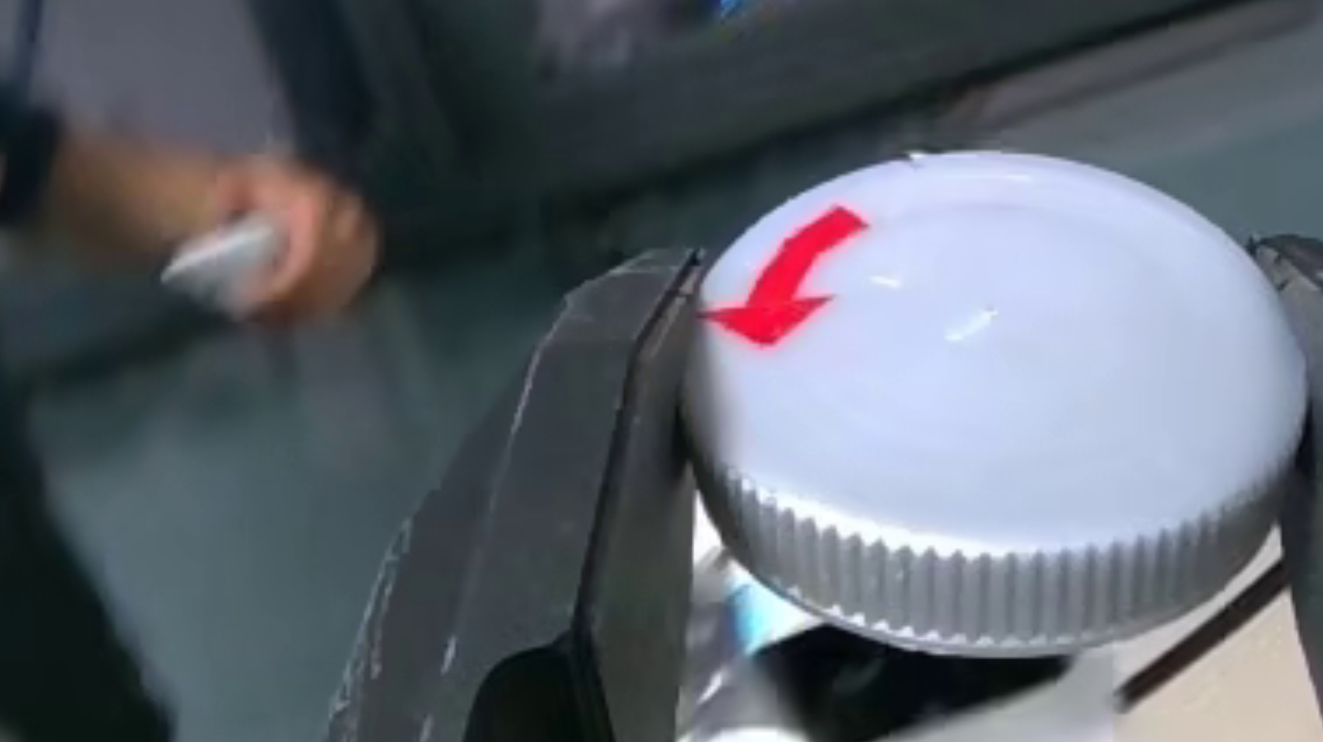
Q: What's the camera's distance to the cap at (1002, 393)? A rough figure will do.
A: Approximately 0.12 meters.
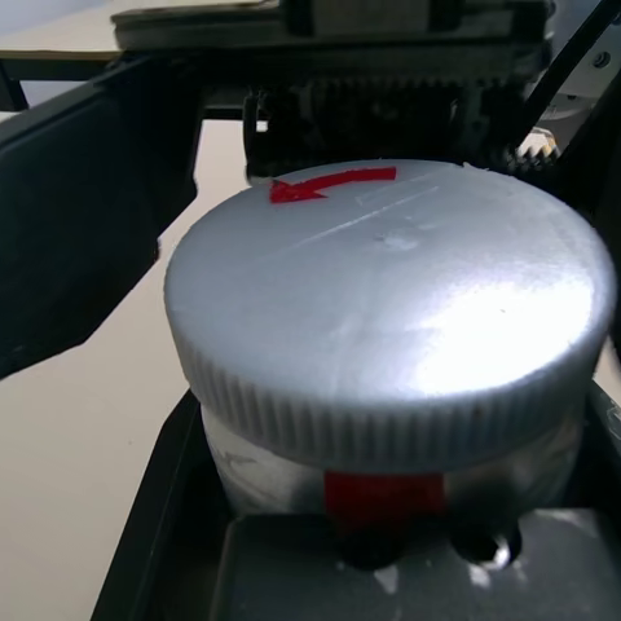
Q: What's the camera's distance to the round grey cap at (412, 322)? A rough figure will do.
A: Approximately 0.06 meters.
